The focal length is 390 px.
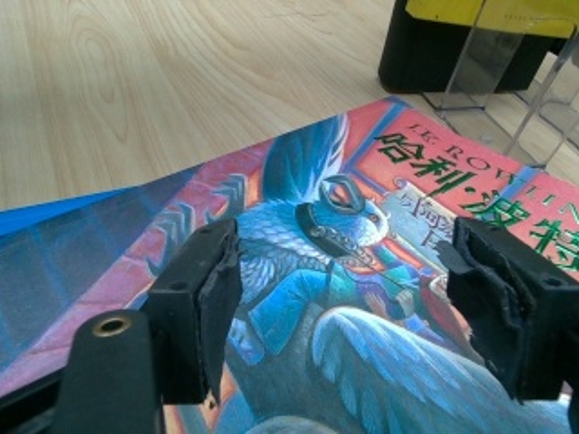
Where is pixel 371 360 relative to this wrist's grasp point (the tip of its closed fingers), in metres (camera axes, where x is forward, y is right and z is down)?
(0.013, 0.011, 0.040)

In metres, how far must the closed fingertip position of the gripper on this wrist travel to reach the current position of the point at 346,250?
0.044

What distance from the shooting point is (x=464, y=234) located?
0.089m

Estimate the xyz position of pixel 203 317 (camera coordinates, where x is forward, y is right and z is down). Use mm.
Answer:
(72, -15, 18)

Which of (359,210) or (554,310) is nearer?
(554,310)

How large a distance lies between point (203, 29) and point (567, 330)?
15.76 inches

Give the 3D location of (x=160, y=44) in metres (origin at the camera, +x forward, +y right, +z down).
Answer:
(0.356, -0.115, -0.154)

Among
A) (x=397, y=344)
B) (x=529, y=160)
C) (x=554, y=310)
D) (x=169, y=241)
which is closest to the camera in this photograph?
(x=554, y=310)

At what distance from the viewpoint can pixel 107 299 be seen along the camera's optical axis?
134 millimetres

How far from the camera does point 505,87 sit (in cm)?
35.4

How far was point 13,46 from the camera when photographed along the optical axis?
0.332 meters

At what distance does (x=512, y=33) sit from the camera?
28.9cm

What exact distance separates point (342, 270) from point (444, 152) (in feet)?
0.312

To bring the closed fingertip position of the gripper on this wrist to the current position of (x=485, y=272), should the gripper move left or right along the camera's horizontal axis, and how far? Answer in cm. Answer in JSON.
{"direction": "right", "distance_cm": 2.4}

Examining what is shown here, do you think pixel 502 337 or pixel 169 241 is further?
pixel 169 241

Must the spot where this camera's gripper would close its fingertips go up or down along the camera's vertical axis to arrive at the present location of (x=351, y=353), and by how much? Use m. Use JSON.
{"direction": "down", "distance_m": 0.038}

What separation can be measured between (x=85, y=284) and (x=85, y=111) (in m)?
0.189

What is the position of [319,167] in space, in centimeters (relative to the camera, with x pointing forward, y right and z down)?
(18.7, 1.5, -2.4)

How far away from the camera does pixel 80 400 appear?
0.052m

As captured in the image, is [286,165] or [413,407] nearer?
[413,407]

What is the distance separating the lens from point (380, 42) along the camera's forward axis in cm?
40.8

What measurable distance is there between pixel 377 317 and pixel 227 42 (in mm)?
323

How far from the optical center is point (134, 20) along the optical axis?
383 millimetres

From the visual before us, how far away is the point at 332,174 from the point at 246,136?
0.113 metres

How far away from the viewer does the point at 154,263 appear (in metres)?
0.145

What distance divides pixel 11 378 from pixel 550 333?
13.6cm

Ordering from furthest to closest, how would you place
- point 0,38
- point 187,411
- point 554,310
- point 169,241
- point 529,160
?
point 0,38, point 529,160, point 169,241, point 187,411, point 554,310
